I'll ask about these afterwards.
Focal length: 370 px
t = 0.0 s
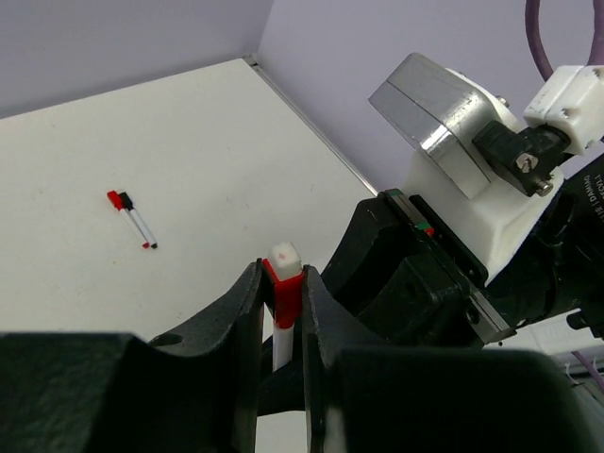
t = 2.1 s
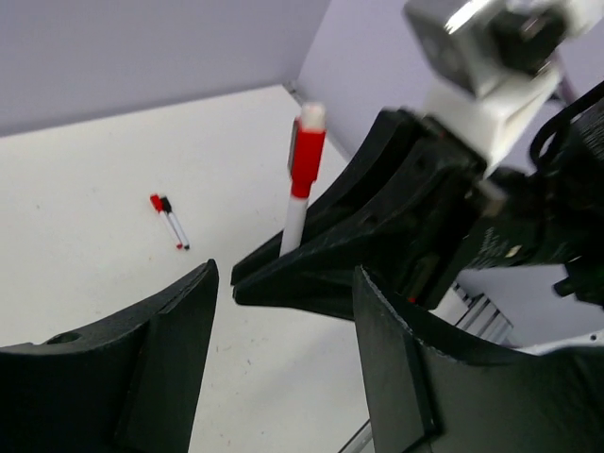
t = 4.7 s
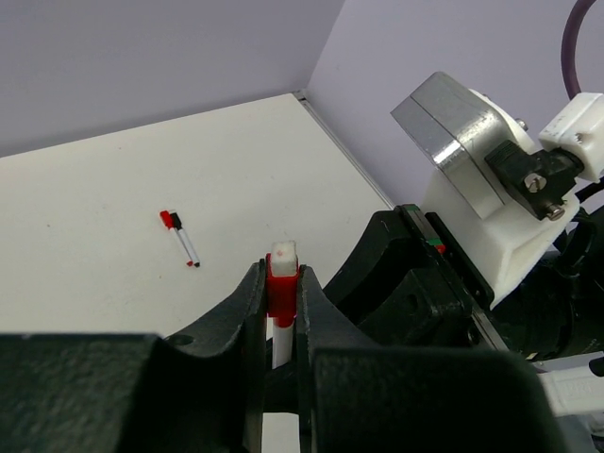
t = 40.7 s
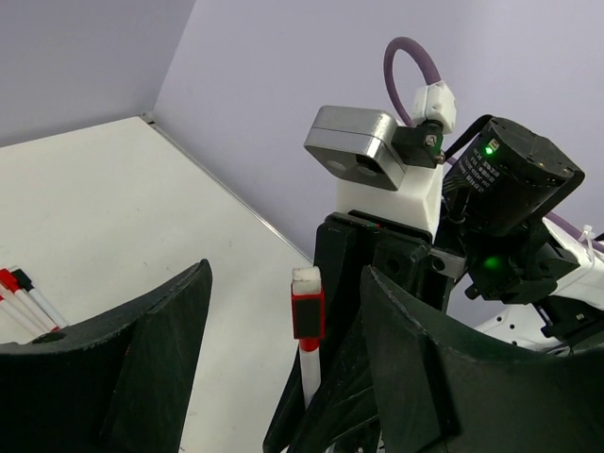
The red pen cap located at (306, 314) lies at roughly 151 millimeters from the camera.
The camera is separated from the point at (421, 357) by 74 millimeters.
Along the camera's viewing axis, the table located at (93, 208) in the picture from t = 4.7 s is 595 millimeters out.
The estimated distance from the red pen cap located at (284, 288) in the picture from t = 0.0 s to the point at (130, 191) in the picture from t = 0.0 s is 545 millimeters.
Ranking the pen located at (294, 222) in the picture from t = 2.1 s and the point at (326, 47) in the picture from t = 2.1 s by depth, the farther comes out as the point at (326, 47) in the picture from t = 2.1 s.
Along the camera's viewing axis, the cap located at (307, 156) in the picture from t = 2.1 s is 150 millimeters out.
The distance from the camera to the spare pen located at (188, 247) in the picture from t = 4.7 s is 616 millimeters.
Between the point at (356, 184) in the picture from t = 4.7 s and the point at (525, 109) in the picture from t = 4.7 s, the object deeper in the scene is the point at (356, 184) in the picture from t = 4.7 s.
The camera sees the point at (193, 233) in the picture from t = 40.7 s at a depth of 703 millimeters.
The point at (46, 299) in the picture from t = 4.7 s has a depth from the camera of 504 millimeters.
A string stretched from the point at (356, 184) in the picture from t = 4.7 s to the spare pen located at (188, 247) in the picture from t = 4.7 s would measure 416 millimeters.
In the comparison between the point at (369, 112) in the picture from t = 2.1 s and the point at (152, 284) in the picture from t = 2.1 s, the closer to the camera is the point at (152, 284) in the picture from t = 2.1 s.
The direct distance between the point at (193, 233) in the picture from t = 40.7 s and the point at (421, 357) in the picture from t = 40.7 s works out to 669 millimeters.
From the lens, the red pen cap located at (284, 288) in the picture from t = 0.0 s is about 129 millimeters away.
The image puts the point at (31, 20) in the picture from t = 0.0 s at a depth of 505 millimeters.
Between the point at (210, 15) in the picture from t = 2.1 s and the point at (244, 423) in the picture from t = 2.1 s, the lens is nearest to the point at (244, 423) in the picture from t = 2.1 s.
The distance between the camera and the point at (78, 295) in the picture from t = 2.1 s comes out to 515 millimeters.
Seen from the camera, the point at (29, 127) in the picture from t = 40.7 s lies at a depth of 625 millimeters.
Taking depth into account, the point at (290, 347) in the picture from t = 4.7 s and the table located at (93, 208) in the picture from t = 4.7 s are 548 millimeters apart.
